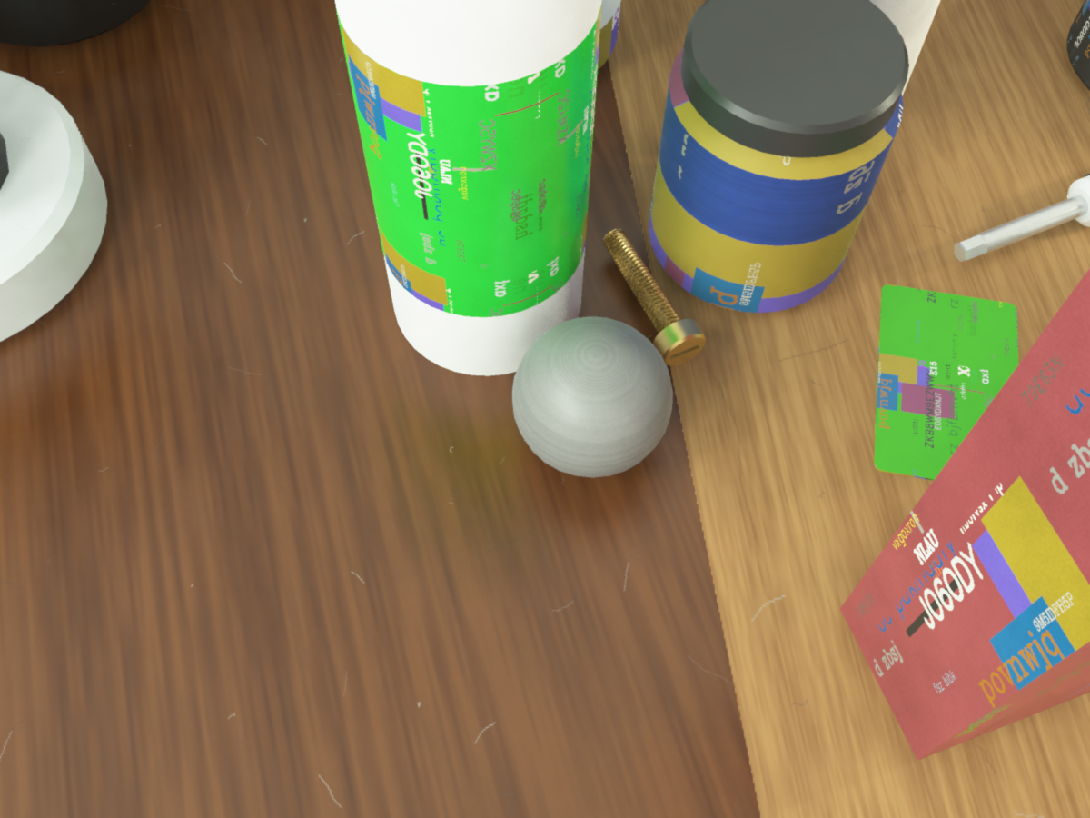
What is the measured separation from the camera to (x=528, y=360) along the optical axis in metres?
0.38

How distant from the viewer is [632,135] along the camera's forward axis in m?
0.49

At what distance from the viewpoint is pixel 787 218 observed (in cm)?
38.2

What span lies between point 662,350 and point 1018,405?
0.601 feet

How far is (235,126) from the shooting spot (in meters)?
0.49

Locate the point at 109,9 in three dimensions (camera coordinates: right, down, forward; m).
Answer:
(-0.201, -0.184, 0.504)

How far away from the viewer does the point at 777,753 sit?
1.163ft

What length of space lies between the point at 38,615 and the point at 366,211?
0.20m

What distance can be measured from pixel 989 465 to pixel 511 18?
16.1cm

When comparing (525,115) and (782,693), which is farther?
(782,693)

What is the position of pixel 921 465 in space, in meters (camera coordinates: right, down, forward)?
(0.140, 0.021, 0.406)

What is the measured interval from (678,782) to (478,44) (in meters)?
0.23

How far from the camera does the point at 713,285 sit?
424 millimetres

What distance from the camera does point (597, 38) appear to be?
316 mm

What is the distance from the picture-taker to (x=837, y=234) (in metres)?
0.40

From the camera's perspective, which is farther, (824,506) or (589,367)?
(824,506)

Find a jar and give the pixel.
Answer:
(773,146)

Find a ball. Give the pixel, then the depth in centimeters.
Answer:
[592, 396], 35.9 centimeters

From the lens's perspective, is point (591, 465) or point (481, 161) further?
point (591, 465)
